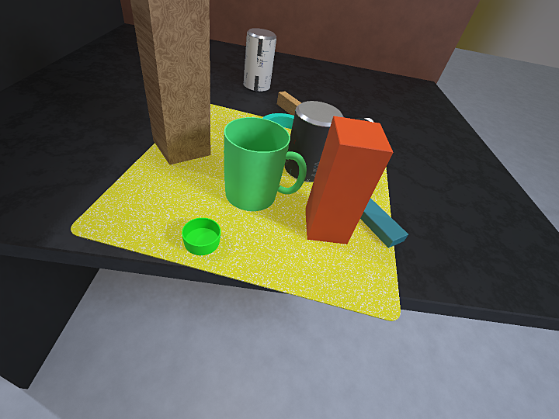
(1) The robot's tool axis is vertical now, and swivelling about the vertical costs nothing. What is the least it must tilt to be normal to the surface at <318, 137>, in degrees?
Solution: 90
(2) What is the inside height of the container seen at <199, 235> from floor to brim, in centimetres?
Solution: 1.8
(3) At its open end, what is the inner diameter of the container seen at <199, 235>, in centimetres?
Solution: 4.3
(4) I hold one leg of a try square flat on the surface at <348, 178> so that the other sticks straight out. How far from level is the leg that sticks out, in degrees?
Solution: 0
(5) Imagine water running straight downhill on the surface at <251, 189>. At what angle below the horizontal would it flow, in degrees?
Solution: 87
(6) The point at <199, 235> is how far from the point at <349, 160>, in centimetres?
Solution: 20.6
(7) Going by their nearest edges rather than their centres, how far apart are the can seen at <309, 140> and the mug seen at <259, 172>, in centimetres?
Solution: 3.9
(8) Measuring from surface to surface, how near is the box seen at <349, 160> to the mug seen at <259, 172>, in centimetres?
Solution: 1.2
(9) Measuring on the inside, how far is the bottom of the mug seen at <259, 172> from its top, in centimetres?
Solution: 10.1
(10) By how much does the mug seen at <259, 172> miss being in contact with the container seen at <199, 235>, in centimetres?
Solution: 5.2
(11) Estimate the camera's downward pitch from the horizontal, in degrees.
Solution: 44
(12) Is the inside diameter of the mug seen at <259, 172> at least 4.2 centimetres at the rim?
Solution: yes
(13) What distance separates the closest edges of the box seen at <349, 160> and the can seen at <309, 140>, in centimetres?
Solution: 6.1
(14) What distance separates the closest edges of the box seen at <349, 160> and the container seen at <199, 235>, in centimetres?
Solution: 11.5
